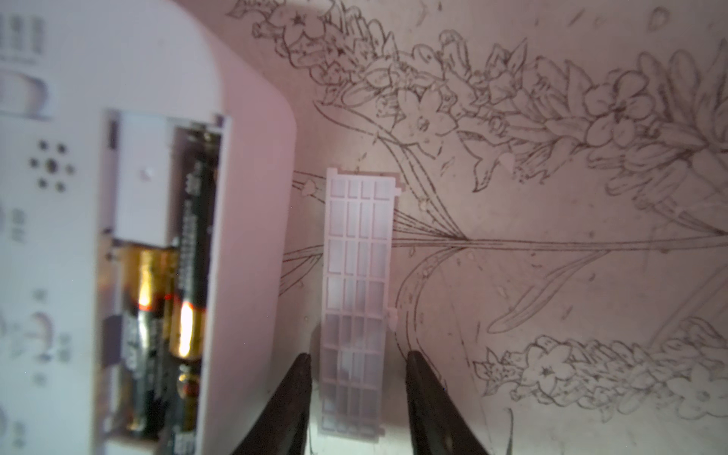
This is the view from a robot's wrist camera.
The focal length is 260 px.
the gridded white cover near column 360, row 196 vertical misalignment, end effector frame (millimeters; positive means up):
55
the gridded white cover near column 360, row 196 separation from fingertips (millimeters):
60
